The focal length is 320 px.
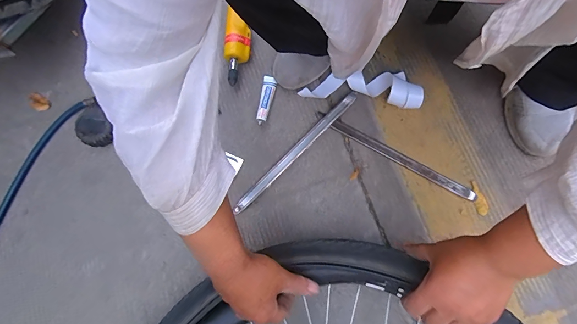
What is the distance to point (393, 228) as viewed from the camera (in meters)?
0.517

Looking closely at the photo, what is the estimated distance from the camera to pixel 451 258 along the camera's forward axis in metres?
0.350

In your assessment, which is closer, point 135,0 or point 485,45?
point 135,0

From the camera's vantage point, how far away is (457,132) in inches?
21.73

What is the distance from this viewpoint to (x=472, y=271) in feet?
1.100

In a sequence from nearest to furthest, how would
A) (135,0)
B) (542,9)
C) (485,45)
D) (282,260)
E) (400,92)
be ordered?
(135,0), (542,9), (485,45), (282,260), (400,92)

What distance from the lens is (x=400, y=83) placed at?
0.530 m

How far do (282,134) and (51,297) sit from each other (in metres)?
0.462

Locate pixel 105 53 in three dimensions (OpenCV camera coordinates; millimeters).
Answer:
(-124, -74, 219)

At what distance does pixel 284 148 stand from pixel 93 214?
34.7 centimetres

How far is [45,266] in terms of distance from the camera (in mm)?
545

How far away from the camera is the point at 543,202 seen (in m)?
0.282

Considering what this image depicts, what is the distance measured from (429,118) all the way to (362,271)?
29.9 centimetres

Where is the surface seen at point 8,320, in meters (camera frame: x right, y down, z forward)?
(-0.447, 0.253, 0.535)

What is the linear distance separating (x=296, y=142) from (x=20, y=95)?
53.2cm

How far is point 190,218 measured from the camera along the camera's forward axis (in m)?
0.293

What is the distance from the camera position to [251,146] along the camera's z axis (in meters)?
0.574

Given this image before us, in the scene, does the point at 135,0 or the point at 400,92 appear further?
the point at 400,92

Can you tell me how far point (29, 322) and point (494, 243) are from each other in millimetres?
680

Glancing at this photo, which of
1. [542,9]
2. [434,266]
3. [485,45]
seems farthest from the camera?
[434,266]

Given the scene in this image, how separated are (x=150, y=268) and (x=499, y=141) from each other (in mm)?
624

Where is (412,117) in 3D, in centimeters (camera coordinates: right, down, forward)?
(21.9, -7.9, 56.0)

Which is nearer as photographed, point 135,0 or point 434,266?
point 135,0
